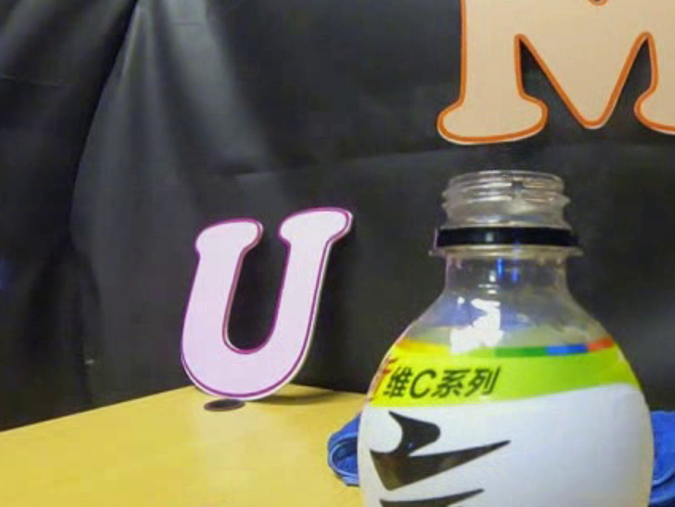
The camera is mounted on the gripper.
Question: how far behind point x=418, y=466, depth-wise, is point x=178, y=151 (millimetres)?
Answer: 795 mm

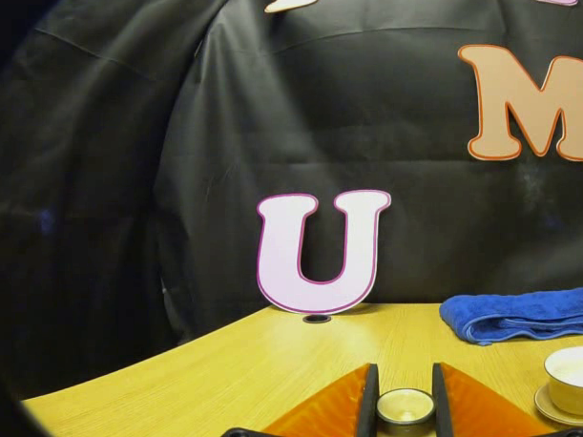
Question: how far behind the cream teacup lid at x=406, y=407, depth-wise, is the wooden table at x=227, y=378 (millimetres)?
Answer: 206 mm

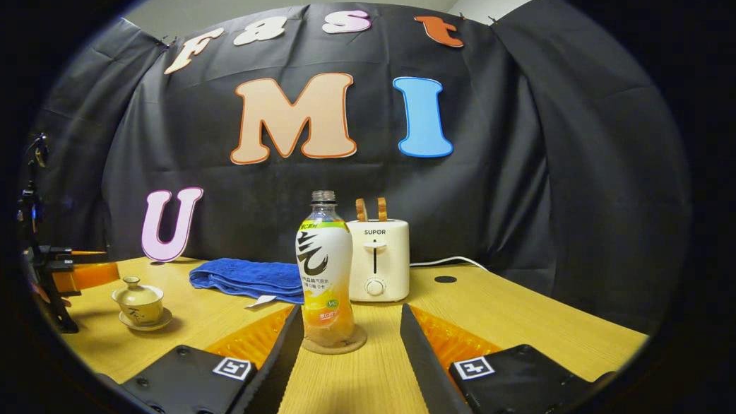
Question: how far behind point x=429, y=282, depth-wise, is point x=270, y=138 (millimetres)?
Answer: 114 mm

